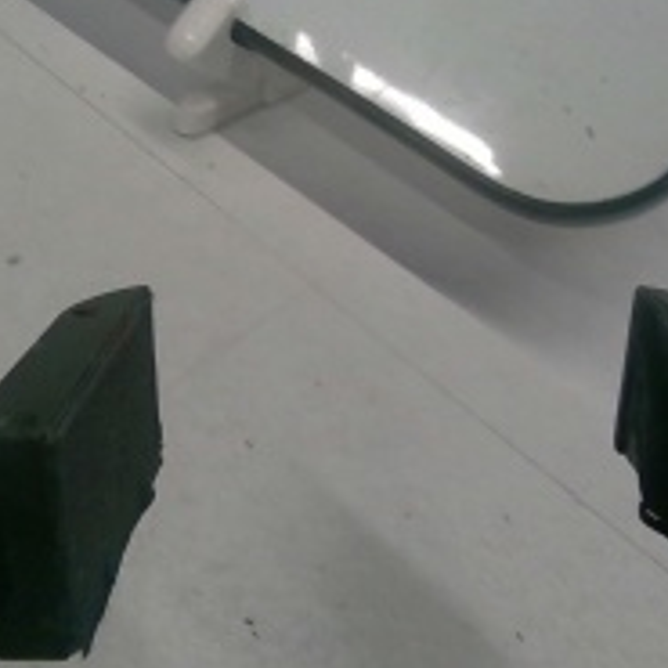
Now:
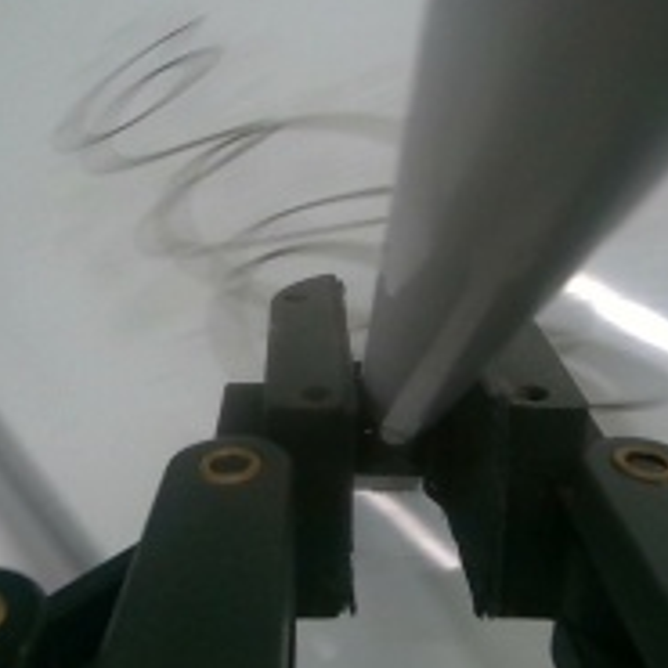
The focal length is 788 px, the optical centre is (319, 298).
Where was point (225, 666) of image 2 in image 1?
on the gripper
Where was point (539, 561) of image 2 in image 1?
on the gripper
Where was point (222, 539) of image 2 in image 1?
on the gripper
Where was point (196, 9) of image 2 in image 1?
out of view
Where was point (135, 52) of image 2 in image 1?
out of view
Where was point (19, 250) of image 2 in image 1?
out of view
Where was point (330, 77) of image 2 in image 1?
out of view
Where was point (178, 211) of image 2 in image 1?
out of view
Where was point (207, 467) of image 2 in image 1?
on the gripper
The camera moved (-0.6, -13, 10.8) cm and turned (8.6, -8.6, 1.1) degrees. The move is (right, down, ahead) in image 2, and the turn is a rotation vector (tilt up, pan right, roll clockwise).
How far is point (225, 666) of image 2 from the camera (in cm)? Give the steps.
Same point in image 1: it moves with the camera, so can't triangulate
Depth by eye ≈ 4.9 cm
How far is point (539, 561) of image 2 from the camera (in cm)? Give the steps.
Same point in image 1: it moves with the camera, so can't triangulate
Depth by eye ≈ 7.6 cm
